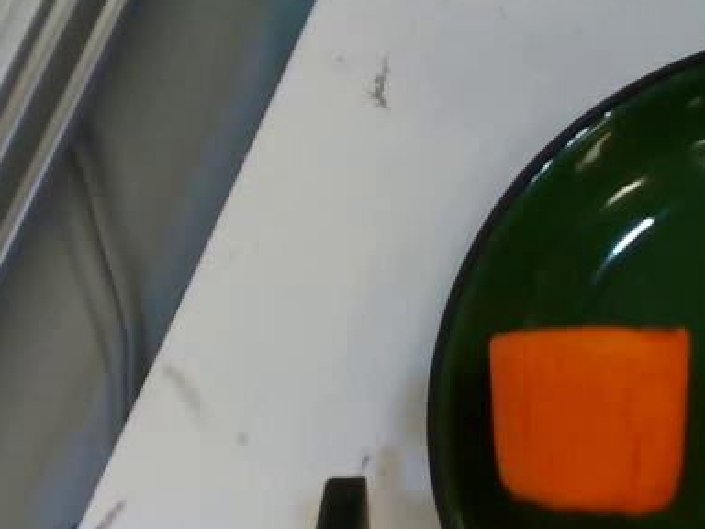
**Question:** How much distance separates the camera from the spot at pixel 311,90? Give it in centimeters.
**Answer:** 41.9 cm

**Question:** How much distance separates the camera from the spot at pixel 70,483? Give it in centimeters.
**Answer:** 78.8 cm

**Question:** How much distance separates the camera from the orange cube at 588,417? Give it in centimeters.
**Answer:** 29.8 cm

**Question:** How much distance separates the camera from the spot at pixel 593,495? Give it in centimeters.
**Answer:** 29.8 cm

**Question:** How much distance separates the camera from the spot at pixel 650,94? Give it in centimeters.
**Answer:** 34.6 cm

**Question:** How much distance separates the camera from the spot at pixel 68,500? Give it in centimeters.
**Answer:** 79.0 cm

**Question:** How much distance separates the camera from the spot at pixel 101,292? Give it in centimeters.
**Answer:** 74.1 cm

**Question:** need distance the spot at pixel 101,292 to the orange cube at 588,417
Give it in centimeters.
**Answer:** 49.9 cm

